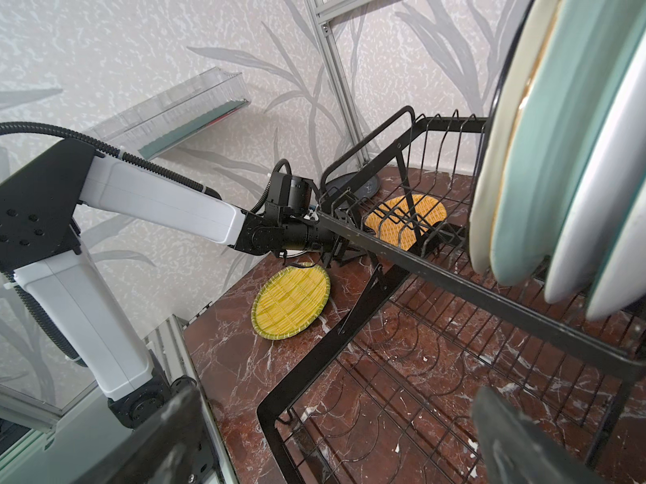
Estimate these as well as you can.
1. Verify: point 202,70 has smaller depth from the camera than point 593,357. (Y/N)
N
2. Tell me which of point 437,430 and point 210,244 is more distant from the lens.
Point 210,244
3. Find the depth of point 51,467. Use meters.
0.544 m
4. How far is it from point 207,36 over to point 487,28, in meters?
0.569 m
5. From the camera, how far is point 487,28, in meters?
0.480 m
6. Can you tell how far point 207,36 is from the camera, in meters?
0.612 m
7. Distance, point 51,467 to point 202,70, in meters?
0.809 m
